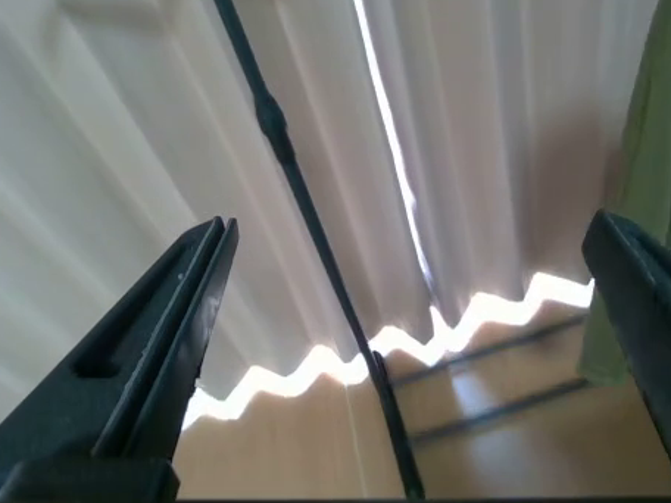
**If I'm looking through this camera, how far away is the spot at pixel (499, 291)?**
122.8 cm

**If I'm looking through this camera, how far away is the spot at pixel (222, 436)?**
128.2 cm

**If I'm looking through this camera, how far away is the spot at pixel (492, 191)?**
96.9 cm

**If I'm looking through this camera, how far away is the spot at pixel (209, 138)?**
84.3 cm

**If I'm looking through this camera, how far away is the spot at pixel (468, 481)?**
100.3 cm

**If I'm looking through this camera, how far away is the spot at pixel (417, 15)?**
74.6 cm

